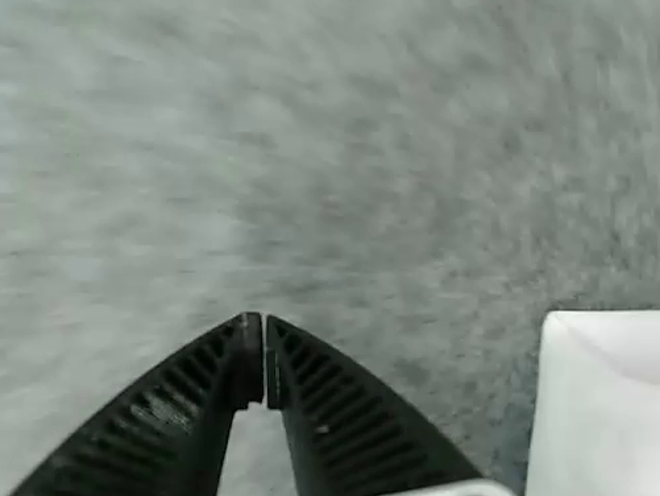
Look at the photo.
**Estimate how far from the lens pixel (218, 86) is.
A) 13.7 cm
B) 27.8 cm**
A

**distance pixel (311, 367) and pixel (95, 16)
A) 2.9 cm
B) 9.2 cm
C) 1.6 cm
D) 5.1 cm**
B

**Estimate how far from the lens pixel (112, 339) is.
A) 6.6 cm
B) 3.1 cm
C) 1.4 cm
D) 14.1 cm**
D

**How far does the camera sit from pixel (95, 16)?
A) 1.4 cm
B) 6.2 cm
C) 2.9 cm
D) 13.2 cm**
D

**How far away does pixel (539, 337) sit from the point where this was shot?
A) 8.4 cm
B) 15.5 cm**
B

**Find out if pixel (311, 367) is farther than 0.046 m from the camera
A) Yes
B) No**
A

